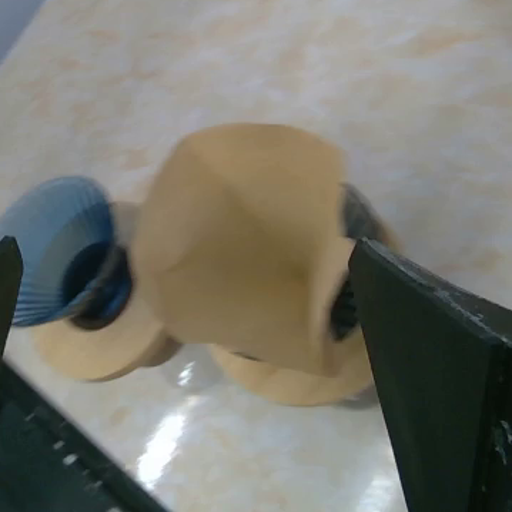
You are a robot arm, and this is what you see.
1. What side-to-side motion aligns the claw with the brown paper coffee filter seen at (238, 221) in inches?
right: 0.9 inches
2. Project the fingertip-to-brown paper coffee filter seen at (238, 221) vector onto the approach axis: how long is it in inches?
3.2 inches
